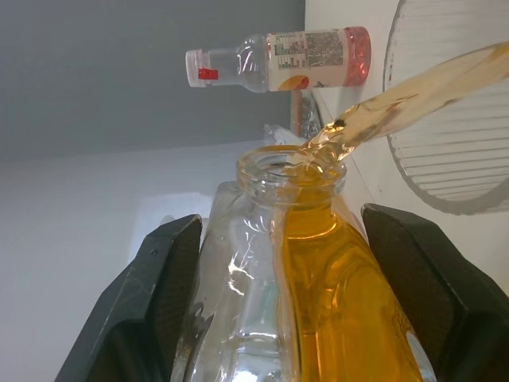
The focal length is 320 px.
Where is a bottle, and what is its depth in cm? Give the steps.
Pixel: (316, 59)
Opposite edges: (186, 68), (370, 55)
Size in pixels = √((370 - 186)² + (68 - 55)²) = 184 px
Actual size ≈ 19.3 cm
Distance = focal length × actual size / size in pixels = 320 × 19.3 / 184 = 33.6 cm
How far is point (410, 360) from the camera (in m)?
0.07
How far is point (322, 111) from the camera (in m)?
0.51
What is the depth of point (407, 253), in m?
0.07
